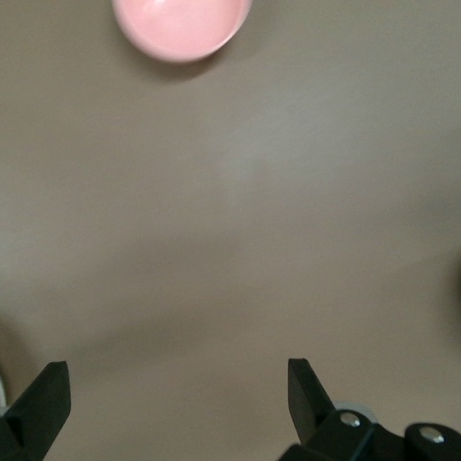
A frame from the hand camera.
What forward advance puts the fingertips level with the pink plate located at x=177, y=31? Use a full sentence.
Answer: For the fingertips to be even with the pink plate located at x=177, y=31, the arm must advance 11.1 in.
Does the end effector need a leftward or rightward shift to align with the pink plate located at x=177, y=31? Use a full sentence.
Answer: Aligning the TCP with the pink plate located at x=177, y=31 requires a shift to the left.
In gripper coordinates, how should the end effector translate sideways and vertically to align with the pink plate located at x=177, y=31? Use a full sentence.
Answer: The in-plane displacement from the gripper axis to the pink plate located at x=177, y=31 amounts to 0.7 in left and 10.0 in up.
